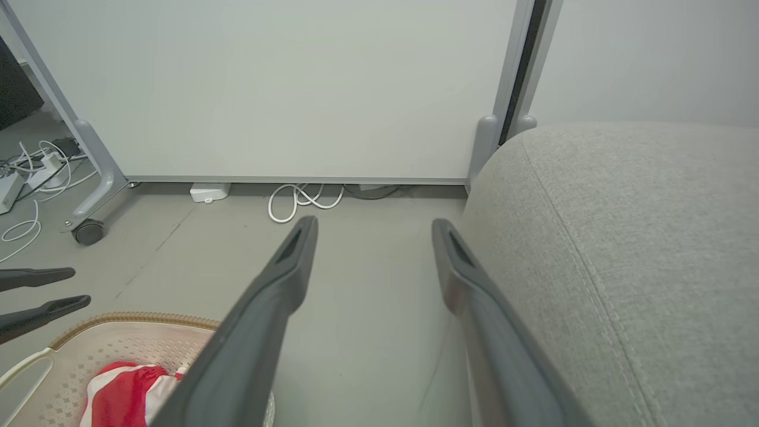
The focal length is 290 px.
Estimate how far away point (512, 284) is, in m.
0.25
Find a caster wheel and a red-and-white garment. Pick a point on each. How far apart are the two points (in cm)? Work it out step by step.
Caster wheel: at (88, 233), depth ≈ 68.3 cm
Red-and-white garment: at (130, 387), depth ≈ 37.5 cm
Difference across the image ≈ 41.8 cm
Depth difference = 68.3 - 37.5 = 30.8 cm
Total distance = sqrt(difference across the image^2 + depth difference^2) = sqrt(41.8^2 + 30.8^2) = 51.9 cm
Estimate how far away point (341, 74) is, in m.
0.58
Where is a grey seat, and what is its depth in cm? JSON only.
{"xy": [609, 227], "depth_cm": 20.5}
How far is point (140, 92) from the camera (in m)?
0.62
